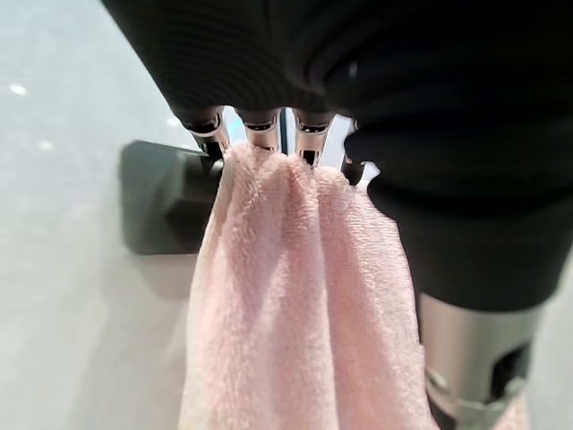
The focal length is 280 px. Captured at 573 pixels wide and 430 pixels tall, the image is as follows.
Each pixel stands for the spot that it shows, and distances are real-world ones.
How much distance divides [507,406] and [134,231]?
0.218 metres

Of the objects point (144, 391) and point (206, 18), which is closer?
point (206, 18)

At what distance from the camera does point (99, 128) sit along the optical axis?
0.637ft

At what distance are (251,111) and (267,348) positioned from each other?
4.52 inches

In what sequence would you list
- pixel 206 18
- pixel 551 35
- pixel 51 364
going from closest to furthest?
pixel 551 35, pixel 206 18, pixel 51 364

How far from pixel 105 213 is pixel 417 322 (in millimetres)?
200

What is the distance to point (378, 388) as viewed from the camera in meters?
0.177

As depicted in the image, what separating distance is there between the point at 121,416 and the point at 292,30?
23.7cm

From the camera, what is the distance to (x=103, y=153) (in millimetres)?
194

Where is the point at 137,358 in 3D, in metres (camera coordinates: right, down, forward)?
(-0.106, 0.086, 0.193)

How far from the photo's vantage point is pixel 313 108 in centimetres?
9.4

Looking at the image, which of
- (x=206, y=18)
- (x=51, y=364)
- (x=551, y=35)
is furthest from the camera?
(x=51, y=364)

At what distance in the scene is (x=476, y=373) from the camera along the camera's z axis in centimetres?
7.9

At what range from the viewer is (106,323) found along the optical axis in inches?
7.35

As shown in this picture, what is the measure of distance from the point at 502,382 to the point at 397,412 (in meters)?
0.123

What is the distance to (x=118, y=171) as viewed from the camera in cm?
19.8

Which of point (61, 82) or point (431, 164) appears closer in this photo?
point (431, 164)

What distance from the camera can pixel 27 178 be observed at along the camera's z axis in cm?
17.6

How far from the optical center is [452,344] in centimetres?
7.8

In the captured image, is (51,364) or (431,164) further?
(51,364)

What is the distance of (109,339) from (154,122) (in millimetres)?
156

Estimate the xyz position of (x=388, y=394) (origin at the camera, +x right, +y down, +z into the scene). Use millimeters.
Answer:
(60, 102, 177)

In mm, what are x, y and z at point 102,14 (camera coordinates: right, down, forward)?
(-139, -160, 204)
